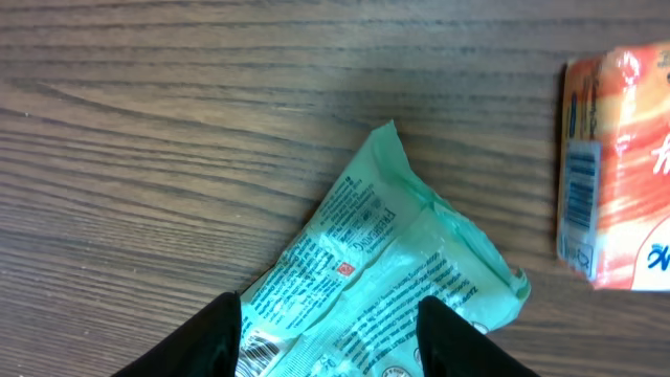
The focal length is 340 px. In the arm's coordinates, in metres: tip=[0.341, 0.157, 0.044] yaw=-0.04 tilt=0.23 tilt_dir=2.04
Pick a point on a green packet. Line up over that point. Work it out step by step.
Green packet: pixel (387, 249)
Going straight down, the gripper lands at: (341, 267)
Gap right in the picture ≈ 0.017 m
Gap up in the picture ≈ 0.009 m
Picture right, in the arm's axes = (cos(yaw), sin(yaw)) = (cos(-0.04), sin(-0.04)) = (0.999, -0.040)
Picture up, in the arm's axes = (-sin(yaw), cos(yaw)) = (0.040, 0.999)
Move = gap right × picture right + gap up × picture up = 0.017 × (0.999, -0.040) + 0.009 × (0.040, 0.999) = (0.017, 0.008) m
New position = tip + move = (0.341, 0.157) + (0.017, 0.008) = (0.358, 0.165) m
Length of the move = √(0.017² + 0.008²) = 0.019 m
Lined up before the move (within 0.02 m)? 0.019 < 0.02, so yes
